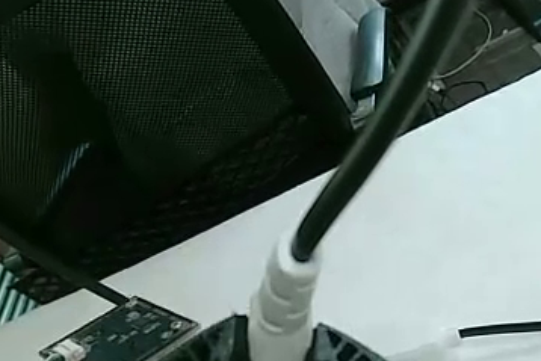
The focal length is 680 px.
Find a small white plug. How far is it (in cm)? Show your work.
Position in the image: (280, 320)
Endpoints: (249, 332), (312, 339)
Span in the image = √((312 - 249)² + (339 - 332)²) = 63 px
Actual span ≈ 1.2 cm
Distance from the camera = focal length × actual span / span in the image = 680 × 1.2 / 63 = 13.0 cm
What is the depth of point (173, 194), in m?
0.71
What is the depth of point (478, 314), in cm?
32.1
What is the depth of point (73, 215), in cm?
74.7
